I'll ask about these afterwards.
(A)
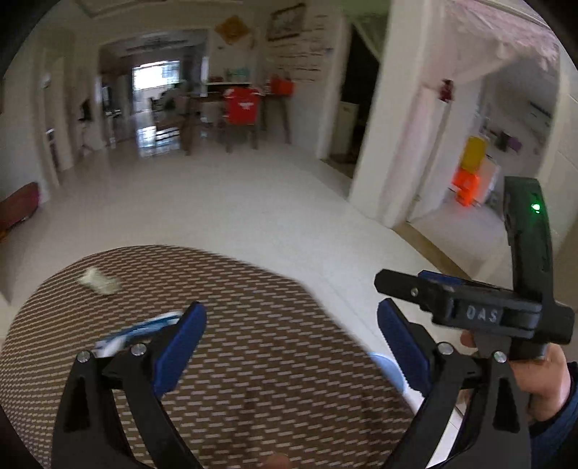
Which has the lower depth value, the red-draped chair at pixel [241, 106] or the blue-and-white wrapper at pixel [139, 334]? The blue-and-white wrapper.
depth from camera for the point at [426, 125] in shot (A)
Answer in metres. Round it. 1.2 m.
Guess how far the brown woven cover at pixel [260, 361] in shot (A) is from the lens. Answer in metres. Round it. 0.2 m.
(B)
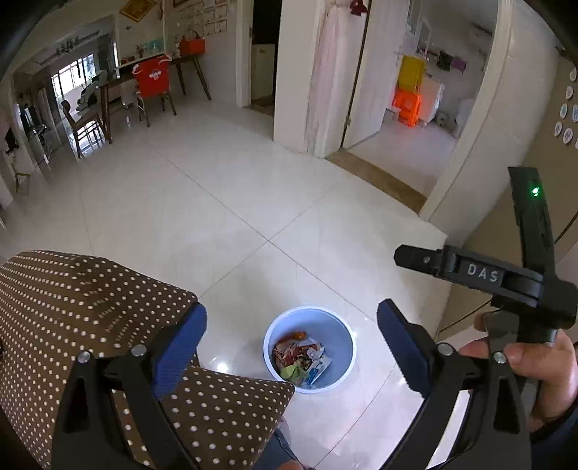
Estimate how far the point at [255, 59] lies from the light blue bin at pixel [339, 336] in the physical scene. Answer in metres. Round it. 2.9 m.
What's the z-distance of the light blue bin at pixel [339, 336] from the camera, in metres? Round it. 0.6 m.
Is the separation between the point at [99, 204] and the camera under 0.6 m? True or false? False.
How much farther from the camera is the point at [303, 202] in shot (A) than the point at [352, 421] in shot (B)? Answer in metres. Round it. 1.3 m.
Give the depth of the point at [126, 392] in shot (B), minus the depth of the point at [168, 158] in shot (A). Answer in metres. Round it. -2.3 m.
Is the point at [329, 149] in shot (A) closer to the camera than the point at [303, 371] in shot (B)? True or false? False.
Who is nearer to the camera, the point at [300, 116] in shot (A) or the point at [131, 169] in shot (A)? The point at [131, 169] in shot (A).
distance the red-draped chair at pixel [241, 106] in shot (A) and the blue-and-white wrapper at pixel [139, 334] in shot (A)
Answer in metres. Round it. 2.7 m.
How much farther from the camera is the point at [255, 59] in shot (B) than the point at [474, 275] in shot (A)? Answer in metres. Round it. 0.6 m.
